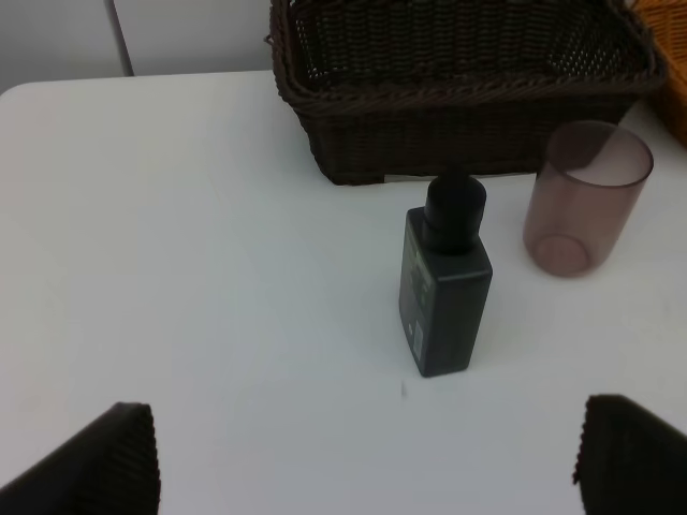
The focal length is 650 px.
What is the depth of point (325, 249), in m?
0.51
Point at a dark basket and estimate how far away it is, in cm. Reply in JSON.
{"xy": [427, 101], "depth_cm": 46.5}
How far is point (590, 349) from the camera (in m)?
0.45
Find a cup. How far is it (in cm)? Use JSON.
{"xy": [595, 172], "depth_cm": 46.0}
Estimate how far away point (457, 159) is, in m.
0.54
